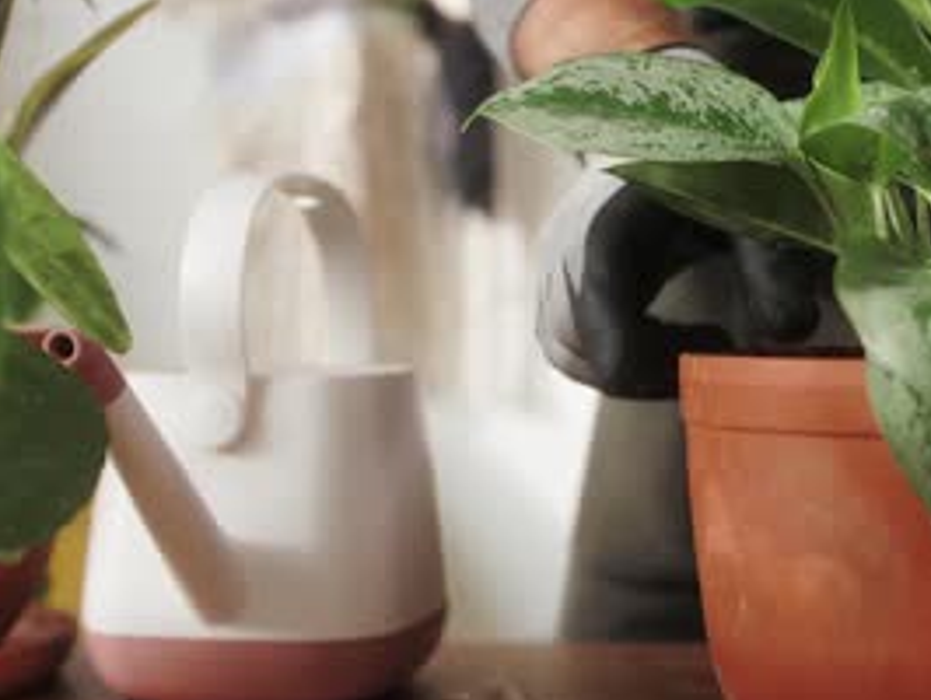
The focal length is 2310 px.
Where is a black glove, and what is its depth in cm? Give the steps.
Position in the image: (635, 271)
Edges: (540, 285), (820, 295)
Apparent span = √((820 - 540)² + (295 - 285)²) = 280 px
Actual span ≈ 10.9 cm
Depth = focal length · actual span / apparent span = 2310 · 10.9 / 280 = 89.9 cm
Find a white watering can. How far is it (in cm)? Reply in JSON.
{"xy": [264, 491], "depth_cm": 102.0}
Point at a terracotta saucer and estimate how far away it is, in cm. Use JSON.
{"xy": [8, 659], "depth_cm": 107.1}
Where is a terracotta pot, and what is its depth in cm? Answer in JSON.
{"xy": [918, 631], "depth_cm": 76.4}
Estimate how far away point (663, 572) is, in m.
1.476
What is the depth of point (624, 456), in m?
1.502
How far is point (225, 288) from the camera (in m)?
1.017
